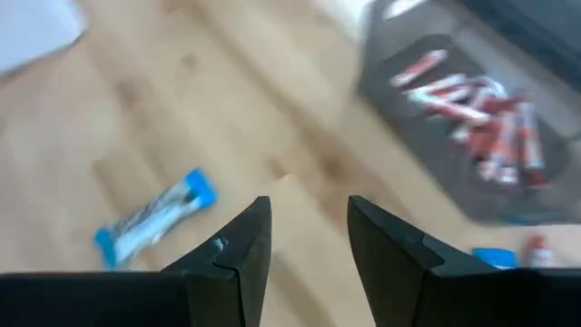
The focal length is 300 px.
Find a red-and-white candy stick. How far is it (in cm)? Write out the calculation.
Position in the image: (460, 113)
Edges: (412, 98), (489, 121)
Size in pixels = sqrt((489 - 412)^2 + (121 - 98)^2) = 80 px
Actual size ≈ 6.4 cm
Depth = focal length * actual size / size in pixels = 300 * 6.4 / 80 = 24.0 cm
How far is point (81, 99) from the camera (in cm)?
27.8
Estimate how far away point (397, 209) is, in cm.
24.3
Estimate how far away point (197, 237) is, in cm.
23.4
